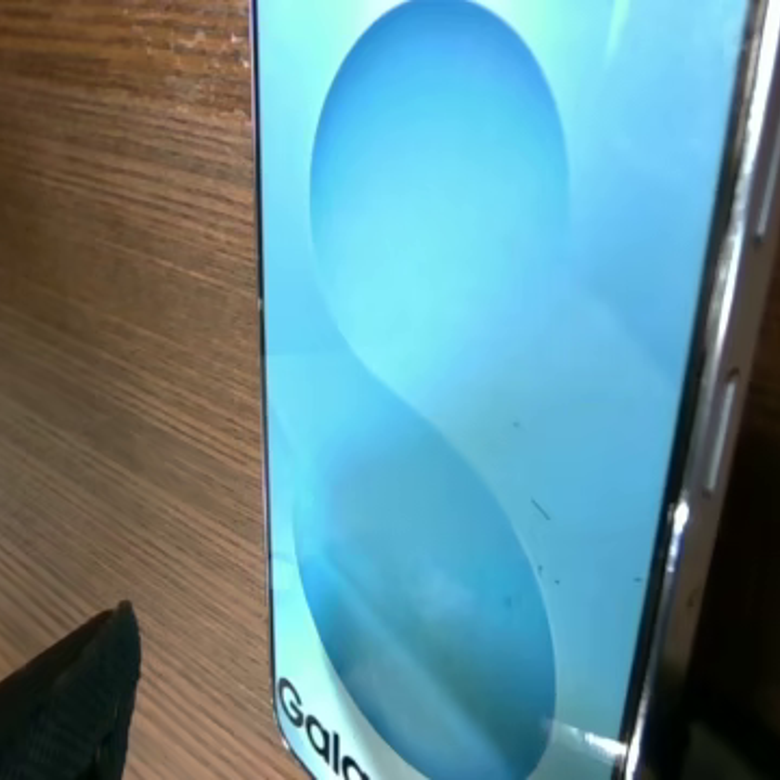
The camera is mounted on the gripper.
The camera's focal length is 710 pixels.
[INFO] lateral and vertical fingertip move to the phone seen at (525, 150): right 2 centimetres, then up 6 centimetres
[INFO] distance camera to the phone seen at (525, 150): 7 centimetres
